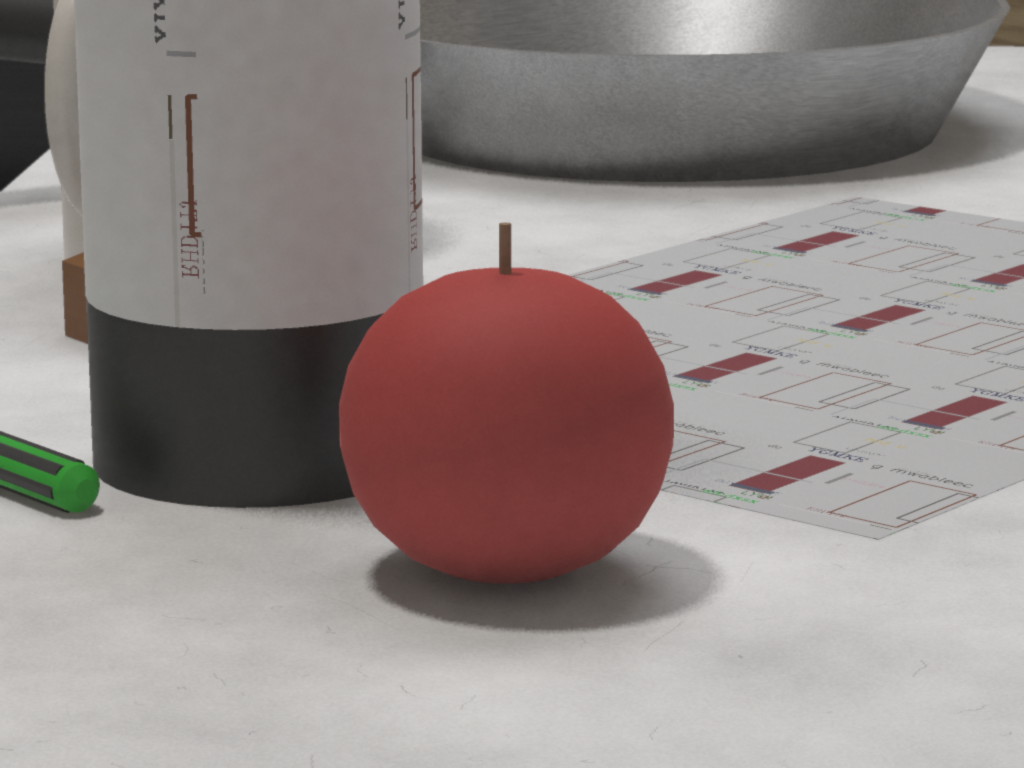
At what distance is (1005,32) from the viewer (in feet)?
15.880

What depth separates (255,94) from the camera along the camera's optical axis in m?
0.693

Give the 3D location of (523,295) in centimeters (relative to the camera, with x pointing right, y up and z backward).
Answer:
(0.2, 1.7, -64.5)

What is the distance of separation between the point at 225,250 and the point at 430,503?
0.308 ft

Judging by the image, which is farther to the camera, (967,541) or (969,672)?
(967,541)

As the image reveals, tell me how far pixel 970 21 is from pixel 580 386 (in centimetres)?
56.8

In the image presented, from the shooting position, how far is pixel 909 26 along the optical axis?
3.951 feet

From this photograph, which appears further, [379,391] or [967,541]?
[967,541]

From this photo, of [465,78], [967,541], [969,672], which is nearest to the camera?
[969,672]

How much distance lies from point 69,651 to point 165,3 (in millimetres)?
147

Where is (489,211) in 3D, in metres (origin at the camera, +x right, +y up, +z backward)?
(-0.007, 0.054, -1.024)

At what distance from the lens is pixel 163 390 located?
2.344 ft

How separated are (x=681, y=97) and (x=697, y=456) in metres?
0.311

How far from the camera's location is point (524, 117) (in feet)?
3.486

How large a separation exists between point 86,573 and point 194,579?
0.023 m

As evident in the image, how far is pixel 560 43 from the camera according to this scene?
1247mm

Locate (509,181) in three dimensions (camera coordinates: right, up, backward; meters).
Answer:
(-0.001, 0.066, -1.070)

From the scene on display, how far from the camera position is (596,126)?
3.463ft

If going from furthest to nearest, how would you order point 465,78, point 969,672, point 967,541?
point 465,78, point 967,541, point 969,672

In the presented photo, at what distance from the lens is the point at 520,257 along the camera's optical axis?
3.147 ft

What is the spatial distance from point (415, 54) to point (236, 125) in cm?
4.9

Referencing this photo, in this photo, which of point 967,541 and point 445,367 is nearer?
point 445,367

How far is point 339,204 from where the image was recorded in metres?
0.706
